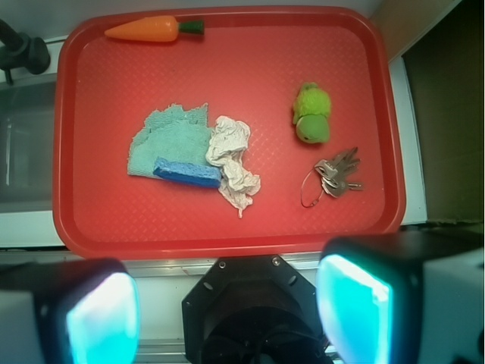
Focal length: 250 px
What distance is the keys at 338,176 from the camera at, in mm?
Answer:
Roughly 291 mm.
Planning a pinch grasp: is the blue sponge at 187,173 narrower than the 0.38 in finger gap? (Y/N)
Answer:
N
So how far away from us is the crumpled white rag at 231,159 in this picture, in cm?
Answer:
That's 27.5 cm.
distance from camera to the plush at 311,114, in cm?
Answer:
Roughly 27.3 cm.
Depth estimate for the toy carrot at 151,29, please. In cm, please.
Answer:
The toy carrot at 151,29 sits about 29.7 cm away.
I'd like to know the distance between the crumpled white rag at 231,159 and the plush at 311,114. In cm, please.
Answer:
I'd say 10.2 cm.
